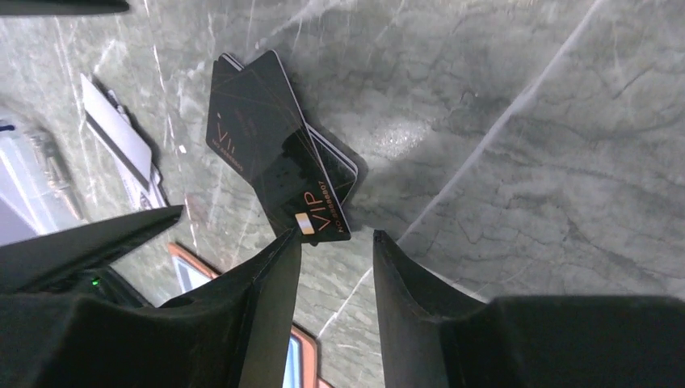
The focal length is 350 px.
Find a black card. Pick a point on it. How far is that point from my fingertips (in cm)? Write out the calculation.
Where the fingertips would meet: at (335, 236), depth ~ 14.9 cm
Black card: at (258, 137), depth ~ 16.6 cm
Forward = object depth - fingertip depth = 16.6 - 14.9 = 1.7 cm
Right of the fingertips ~ -3.7 cm
Down from the fingertips ~ -4.5 cm
Distance = sqrt(forward**2 + right**2 + down**2) = sqrt(1.7**2 + (-3.7)**2 + (-4.5)**2) = 6.1 cm
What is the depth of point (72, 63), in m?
0.269
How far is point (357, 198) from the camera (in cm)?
15.1
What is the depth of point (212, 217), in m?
0.237
